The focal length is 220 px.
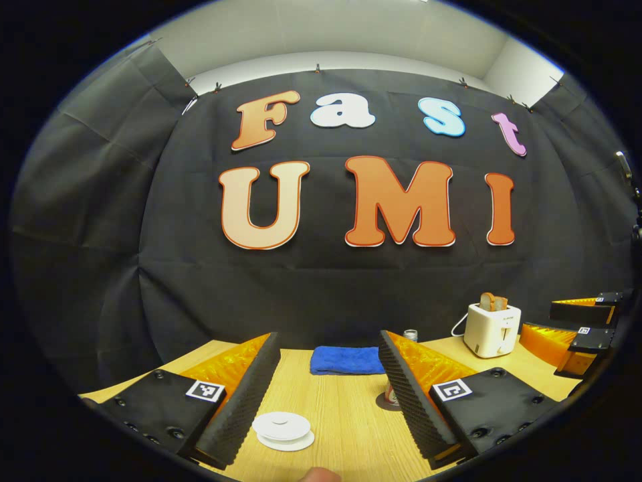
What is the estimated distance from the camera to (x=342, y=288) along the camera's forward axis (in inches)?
24.50

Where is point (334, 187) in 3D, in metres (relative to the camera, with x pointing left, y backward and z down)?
(-0.041, -0.634, -0.187)

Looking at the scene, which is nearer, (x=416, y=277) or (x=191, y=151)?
(x=416, y=277)

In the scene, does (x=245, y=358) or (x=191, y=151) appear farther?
(x=191, y=151)

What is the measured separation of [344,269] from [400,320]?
26.2cm

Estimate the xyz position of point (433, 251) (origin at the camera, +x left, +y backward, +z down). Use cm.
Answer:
(-34.3, -58.8, 3.5)

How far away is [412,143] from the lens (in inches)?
24.52

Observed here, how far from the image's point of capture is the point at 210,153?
71.2 centimetres

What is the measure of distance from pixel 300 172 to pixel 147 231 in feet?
1.986

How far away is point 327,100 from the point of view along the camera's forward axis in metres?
0.671

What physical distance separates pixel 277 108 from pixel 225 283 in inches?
30.30

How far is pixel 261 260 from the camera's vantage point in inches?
25.15

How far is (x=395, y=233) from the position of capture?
0.603 meters

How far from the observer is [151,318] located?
55.4 cm

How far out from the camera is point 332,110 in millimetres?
661

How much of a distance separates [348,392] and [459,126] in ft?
3.432

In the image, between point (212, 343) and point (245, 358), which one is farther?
point (212, 343)

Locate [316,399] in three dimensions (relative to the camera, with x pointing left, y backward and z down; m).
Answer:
(0.012, -0.338, 0.385)

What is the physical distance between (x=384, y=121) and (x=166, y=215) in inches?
34.68

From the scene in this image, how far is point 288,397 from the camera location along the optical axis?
0.345 metres

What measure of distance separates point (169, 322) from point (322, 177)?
791 millimetres
